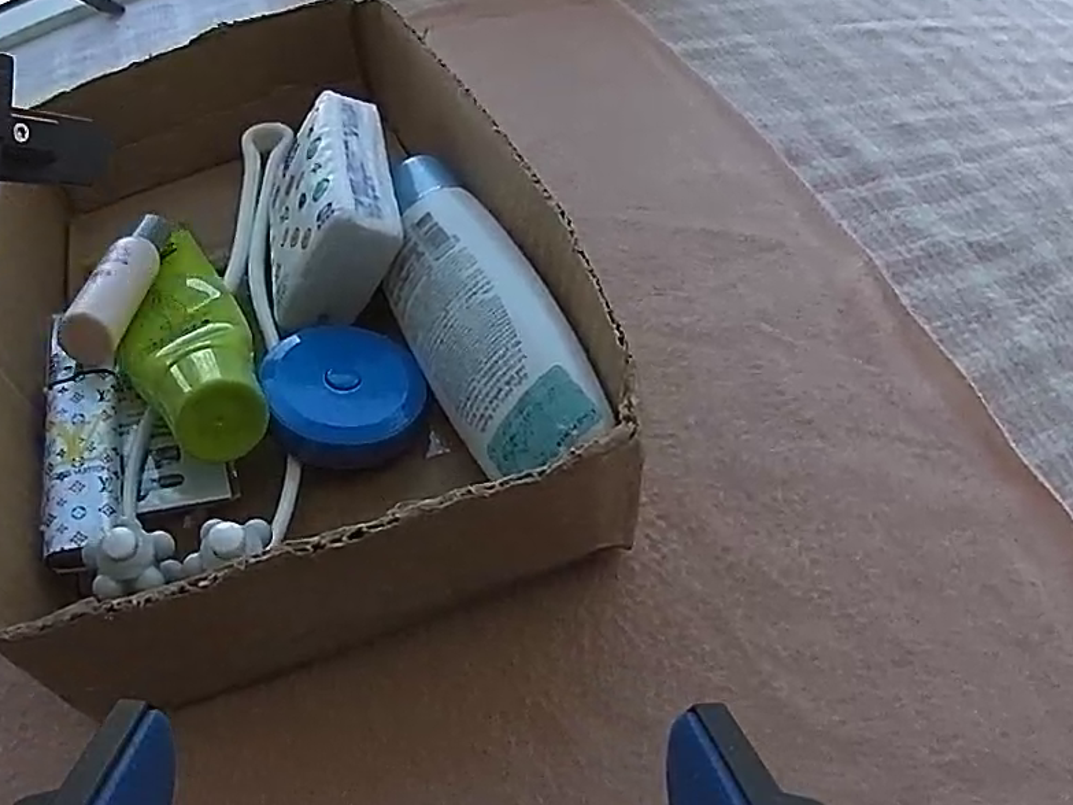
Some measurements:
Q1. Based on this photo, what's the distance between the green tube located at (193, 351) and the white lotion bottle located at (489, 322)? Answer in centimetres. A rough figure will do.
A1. The distance is about 8 centimeters.

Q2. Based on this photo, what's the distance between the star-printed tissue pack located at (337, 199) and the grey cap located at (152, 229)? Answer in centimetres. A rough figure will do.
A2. The distance is about 8 centimeters.

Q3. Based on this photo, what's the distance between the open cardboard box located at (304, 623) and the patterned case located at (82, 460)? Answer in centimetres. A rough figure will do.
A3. The distance is about 9 centimeters.

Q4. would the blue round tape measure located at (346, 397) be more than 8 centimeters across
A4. Nope.

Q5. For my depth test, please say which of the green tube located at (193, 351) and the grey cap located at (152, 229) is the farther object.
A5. The grey cap is further.

